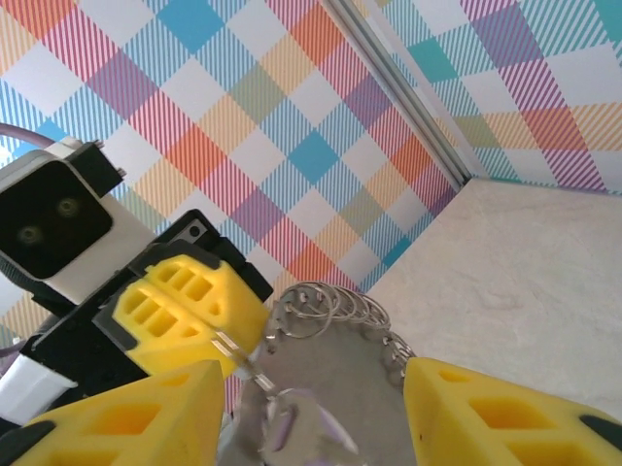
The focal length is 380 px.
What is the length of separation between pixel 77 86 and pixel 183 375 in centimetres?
74.7

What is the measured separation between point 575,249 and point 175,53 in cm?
75.7

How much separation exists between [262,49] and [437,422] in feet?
2.589

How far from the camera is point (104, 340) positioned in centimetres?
17.8

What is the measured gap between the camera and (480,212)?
797mm

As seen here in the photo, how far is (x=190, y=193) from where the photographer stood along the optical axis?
0.759 meters

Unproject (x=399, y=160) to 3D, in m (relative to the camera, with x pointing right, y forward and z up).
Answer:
(0.220, 0.898, 0.173)

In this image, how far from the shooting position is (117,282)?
0.180 metres

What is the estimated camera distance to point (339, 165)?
84.9 centimetres

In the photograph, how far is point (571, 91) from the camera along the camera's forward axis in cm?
54.4

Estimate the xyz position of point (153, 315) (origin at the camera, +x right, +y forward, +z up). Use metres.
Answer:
(-0.060, 0.149, -0.032)

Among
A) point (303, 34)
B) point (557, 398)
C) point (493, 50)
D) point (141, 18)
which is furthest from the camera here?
point (303, 34)

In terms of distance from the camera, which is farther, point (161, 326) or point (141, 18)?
point (141, 18)

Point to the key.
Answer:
[287, 427]

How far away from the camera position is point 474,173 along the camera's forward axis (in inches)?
35.92

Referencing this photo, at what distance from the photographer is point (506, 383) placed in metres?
0.075

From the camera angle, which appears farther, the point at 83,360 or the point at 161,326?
the point at 83,360

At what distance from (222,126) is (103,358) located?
63.7cm
